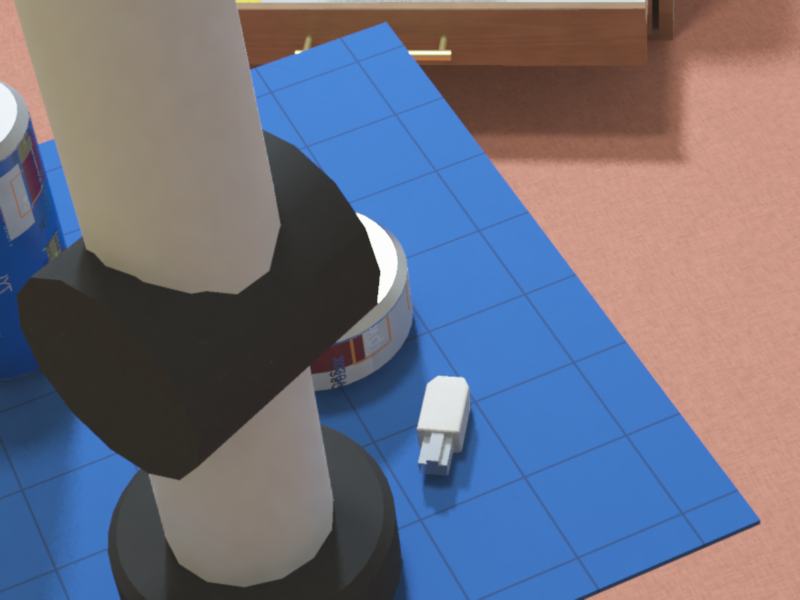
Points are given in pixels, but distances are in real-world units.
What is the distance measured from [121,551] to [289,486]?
0.083m

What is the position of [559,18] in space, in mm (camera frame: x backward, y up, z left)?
(-2220, 291, -165)

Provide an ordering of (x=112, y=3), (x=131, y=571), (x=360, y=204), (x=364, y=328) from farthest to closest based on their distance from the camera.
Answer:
(x=360, y=204)
(x=364, y=328)
(x=131, y=571)
(x=112, y=3)

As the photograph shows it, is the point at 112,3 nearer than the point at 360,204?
Yes

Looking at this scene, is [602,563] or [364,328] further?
[364,328]

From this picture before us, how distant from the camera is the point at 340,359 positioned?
0.885 m

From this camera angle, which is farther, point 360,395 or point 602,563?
point 360,395

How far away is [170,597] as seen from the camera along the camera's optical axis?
2.587 ft

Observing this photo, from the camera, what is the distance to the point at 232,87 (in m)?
0.645

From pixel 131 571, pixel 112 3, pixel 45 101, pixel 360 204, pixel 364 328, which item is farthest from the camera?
pixel 360 204

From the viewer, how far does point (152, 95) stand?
626mm

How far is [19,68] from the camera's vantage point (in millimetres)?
2526

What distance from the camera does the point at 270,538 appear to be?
0.773 meters

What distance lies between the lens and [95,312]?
679 millimetres

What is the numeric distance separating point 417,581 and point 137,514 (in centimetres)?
11.1

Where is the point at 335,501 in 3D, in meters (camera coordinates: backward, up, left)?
(-0.813, -0.076, 0.024)

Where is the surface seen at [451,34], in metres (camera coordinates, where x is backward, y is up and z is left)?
(-2.252, 0.279, -0.054)

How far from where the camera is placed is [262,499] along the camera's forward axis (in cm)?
75.7

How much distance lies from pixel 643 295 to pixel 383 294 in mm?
1309

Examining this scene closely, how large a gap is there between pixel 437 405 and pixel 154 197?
24.8cm

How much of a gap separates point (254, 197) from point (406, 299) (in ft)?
0.773

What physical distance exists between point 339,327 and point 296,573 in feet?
0.370

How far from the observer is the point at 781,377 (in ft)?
6.819
